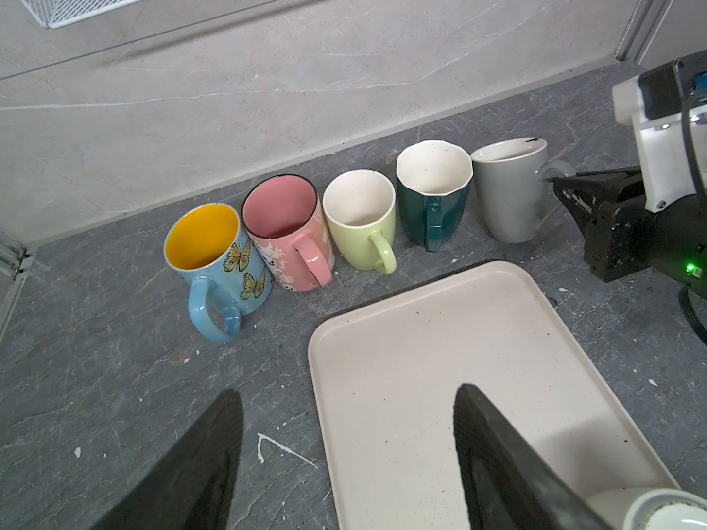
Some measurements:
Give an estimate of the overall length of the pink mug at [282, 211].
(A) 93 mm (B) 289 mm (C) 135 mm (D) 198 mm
C
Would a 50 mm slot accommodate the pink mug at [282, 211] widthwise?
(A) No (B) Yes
A
